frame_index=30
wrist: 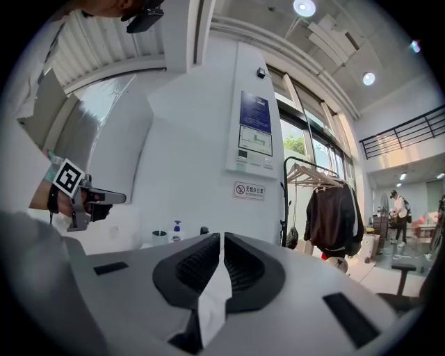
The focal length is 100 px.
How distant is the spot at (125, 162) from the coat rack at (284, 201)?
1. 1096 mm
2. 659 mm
1

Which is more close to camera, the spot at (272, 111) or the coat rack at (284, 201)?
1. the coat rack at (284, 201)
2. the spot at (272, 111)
1

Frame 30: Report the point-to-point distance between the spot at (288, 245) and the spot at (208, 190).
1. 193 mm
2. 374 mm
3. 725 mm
3

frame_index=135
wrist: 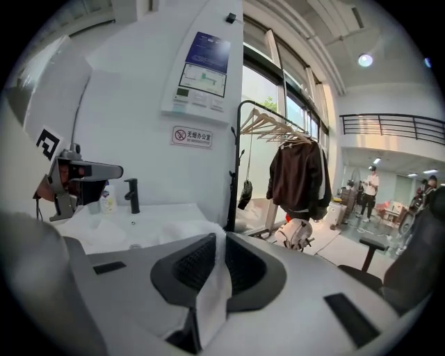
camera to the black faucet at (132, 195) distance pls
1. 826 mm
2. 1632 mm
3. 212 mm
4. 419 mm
4

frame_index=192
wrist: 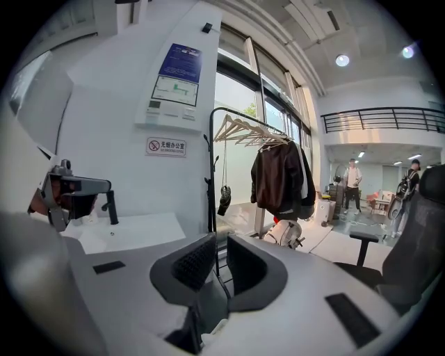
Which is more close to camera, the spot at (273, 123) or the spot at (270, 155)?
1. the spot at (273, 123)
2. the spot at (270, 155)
2

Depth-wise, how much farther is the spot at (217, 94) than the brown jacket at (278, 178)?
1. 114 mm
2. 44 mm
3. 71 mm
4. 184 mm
4

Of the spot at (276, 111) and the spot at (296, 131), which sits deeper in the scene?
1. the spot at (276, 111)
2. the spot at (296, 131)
2

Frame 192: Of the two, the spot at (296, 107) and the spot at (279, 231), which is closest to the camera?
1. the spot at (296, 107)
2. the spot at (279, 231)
2

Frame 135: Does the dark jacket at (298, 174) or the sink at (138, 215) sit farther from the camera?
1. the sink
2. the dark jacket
2

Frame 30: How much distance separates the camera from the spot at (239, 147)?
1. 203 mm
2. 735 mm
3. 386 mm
2

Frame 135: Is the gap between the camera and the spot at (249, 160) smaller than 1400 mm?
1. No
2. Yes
2

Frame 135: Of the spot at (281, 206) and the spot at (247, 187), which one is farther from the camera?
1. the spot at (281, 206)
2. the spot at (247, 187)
1

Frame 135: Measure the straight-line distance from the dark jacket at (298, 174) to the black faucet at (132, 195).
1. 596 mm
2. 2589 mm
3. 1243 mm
3

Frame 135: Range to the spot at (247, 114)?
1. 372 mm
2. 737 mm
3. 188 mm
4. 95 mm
2

